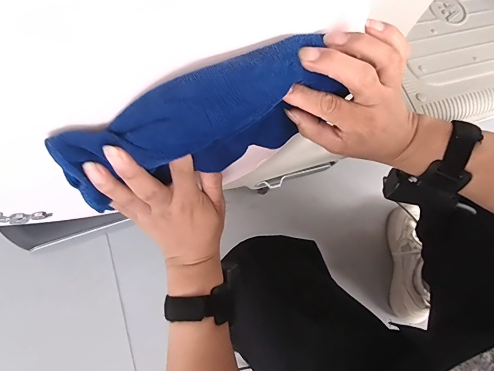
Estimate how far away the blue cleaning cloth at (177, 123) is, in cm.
25.6
